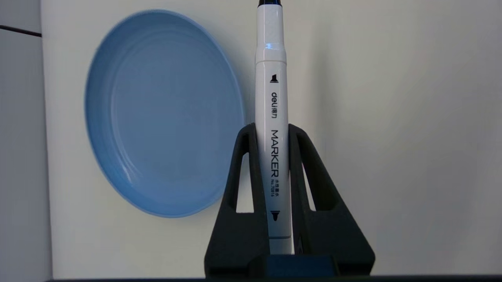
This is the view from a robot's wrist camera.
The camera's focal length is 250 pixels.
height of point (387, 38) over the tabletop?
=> approximately 0.000 m
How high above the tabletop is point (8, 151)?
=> approximately 0.048 m
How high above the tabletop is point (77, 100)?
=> approximately 0.000 m
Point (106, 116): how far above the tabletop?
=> approximately 0.019 m
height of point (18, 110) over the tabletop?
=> approximately 0.034 m
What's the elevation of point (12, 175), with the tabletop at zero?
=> approximately 0.047 m
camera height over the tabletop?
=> approximately 0.216 m
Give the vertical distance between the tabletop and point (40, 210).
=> approximately 0.019 m
